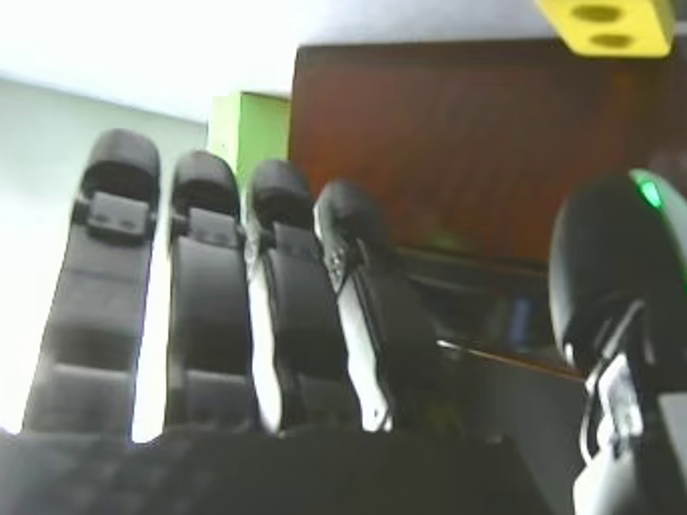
1. So how far is the point at [279, 35] from the point at [339, 9], in cm? A rough figure will do. Leave out the unit.
4
2. How far off is the point at [385, 173] from whoever took this picture, in cm? A rough figure will do. Leave out the unit.
21
3. For this photo, is the point at [273, 101] or the point at [279, 35] closer to the camera?
point at [279, 35]
